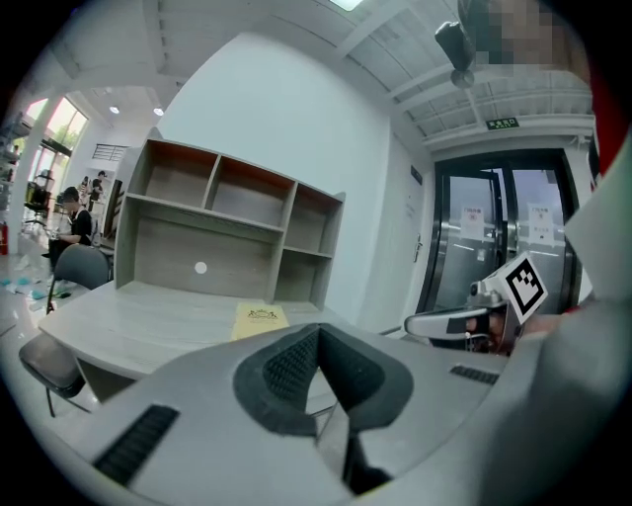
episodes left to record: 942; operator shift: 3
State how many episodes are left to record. 942 episodes
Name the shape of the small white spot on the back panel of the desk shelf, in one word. Round
Estimate the camera's range to point <417, 248>. Give it in cm. Digits only. 142.5
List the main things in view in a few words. Desk with shelves, yellow booklet, chairs, glass doors, gripper, people
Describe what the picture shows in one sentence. A fisheye view over a gripper shows a desk with built-in shelves and a yellow booklet on it, in a white room with chairs, glass doors and people around.
